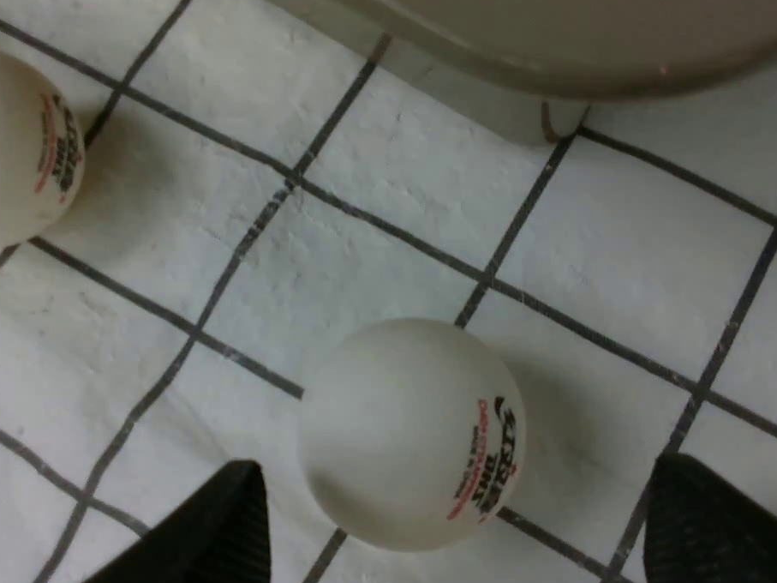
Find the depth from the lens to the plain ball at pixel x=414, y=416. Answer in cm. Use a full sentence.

From the viewpoint of this photo, the plain ball at pixel x=414, y=416 is 12.0cm away.

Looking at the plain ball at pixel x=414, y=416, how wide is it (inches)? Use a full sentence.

The width across the plain ball at pixel x=414, y=416 works out to 1.5in.

